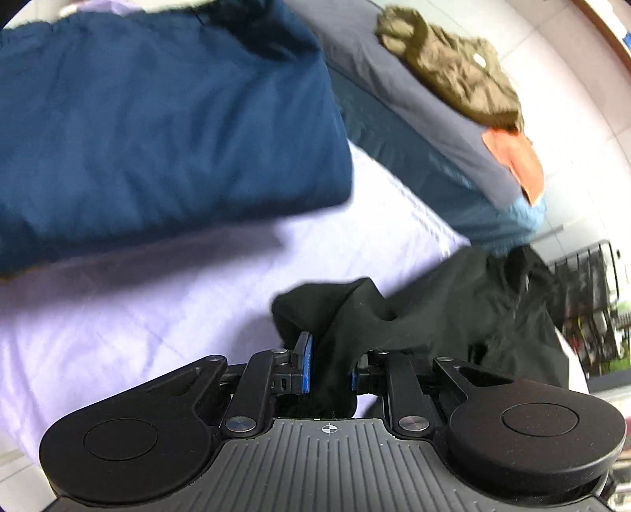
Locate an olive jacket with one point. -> <450, 67>
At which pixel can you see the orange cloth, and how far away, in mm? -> <516, 158>, 737 mm
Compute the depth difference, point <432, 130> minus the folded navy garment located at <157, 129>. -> 570 mm.
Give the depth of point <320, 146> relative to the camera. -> 245 mm.
